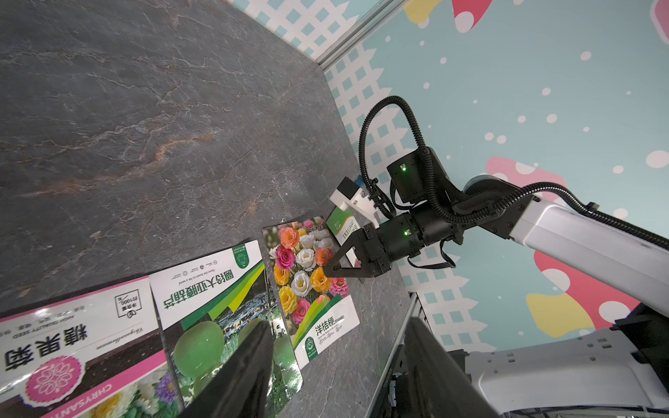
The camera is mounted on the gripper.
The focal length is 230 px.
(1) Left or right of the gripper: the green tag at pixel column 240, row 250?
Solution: left
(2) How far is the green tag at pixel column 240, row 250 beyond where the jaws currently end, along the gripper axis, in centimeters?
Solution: 16.3cm
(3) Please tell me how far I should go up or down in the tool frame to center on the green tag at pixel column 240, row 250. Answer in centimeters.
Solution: down by 8.5cm
